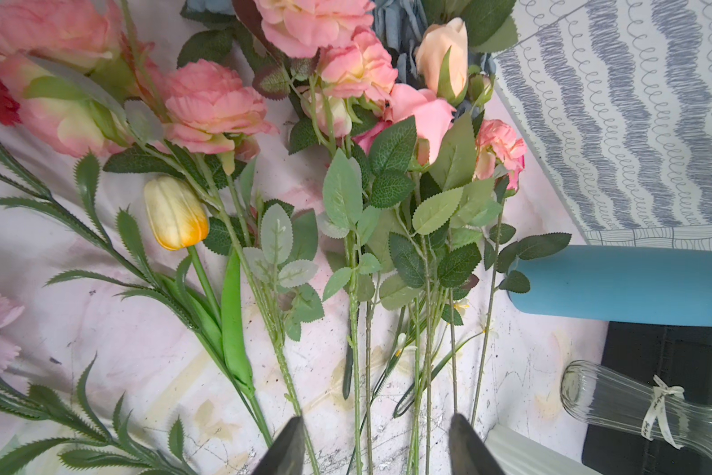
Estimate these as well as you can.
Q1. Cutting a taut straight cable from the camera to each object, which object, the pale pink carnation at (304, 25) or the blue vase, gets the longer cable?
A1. the blue vase

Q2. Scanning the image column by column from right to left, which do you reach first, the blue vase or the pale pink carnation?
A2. the blue vase

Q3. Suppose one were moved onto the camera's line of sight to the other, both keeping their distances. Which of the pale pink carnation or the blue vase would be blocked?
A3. the blue vase

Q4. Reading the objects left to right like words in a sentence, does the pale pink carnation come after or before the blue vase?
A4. before

